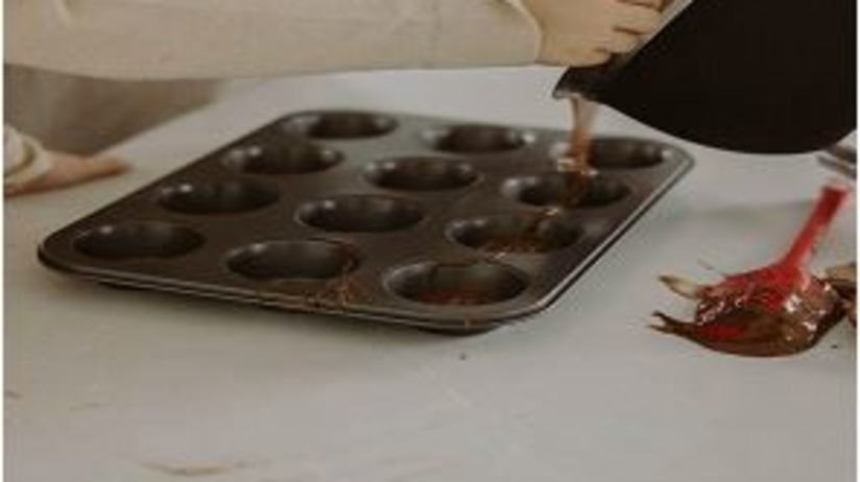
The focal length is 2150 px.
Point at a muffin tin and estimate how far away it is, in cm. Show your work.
Location: (374, 220)
Edge pixels: (45, 241), (687, 168)
Apparent span = sqrt((687 - 45)**2 + (241 - 168)**2) = 646 px
True span ~ 36.0 cm
Depth = focal length * true span / apparent span = 2150 * 36.0 / 646 = 119.8 cm
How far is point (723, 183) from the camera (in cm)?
132.7
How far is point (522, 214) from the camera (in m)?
1.203
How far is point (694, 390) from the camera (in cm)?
102.9
